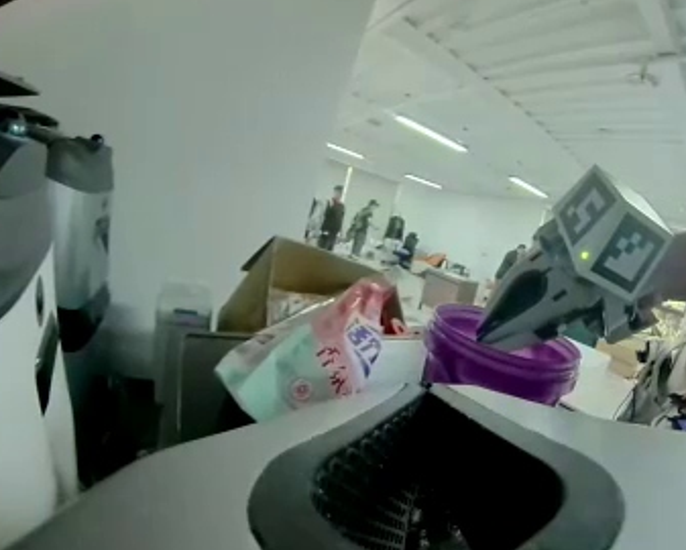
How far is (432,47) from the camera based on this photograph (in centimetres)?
200.5

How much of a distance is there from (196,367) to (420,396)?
0.396 meters

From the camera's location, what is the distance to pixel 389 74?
2762 millimetres

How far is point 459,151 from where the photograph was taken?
404.2 cm

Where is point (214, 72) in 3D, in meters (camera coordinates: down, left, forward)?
(-0.777, 0.551, 1.080)

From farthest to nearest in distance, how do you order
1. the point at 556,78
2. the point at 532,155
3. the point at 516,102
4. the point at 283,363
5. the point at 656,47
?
the point at 532,155 > the point at 516,102 > the point at 556,78 > the point at 656,47 > the point at 283,363

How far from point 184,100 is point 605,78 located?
2.739m

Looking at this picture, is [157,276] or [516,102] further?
[516,102]

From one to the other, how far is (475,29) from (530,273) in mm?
2364

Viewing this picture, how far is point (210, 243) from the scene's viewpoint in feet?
4.279

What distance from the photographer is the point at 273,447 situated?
7.5 cm

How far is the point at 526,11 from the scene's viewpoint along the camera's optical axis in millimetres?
1268

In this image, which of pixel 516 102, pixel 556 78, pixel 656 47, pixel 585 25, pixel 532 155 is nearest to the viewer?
pixel 656 47

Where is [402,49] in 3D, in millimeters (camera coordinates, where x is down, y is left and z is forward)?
(-1736, -381, 1981)

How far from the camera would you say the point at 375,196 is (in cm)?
504.7

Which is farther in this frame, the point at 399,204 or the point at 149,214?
the point at 399,204

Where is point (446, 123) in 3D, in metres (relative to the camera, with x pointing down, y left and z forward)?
(-1.983, -1.293, 3.542)

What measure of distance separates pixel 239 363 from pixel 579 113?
3392 mm

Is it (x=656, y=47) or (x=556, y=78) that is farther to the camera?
(x=556, y=78)

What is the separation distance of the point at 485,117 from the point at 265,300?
3361 mm

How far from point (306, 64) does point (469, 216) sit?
169.96 inches

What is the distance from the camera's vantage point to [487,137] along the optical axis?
11.561 ft

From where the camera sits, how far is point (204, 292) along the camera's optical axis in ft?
3.569
